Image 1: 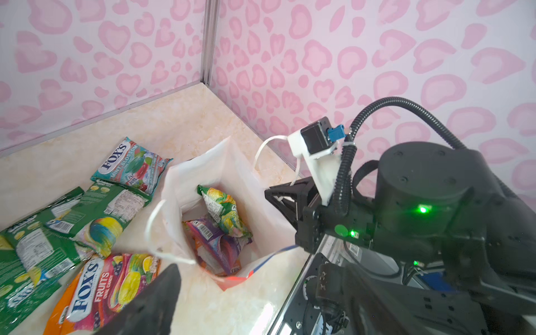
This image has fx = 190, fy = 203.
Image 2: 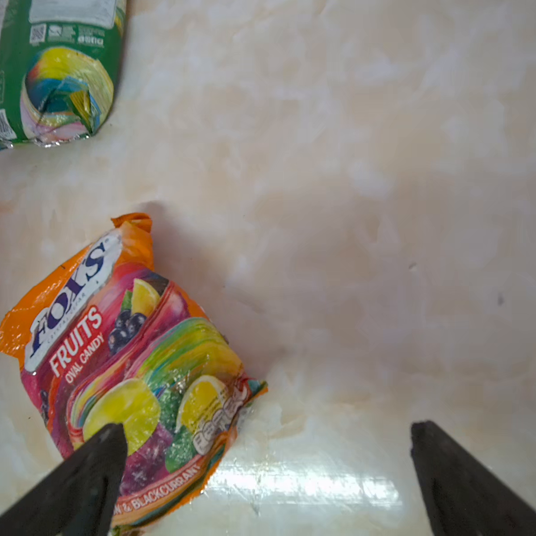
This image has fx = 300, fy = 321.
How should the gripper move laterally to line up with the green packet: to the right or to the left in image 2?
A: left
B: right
A

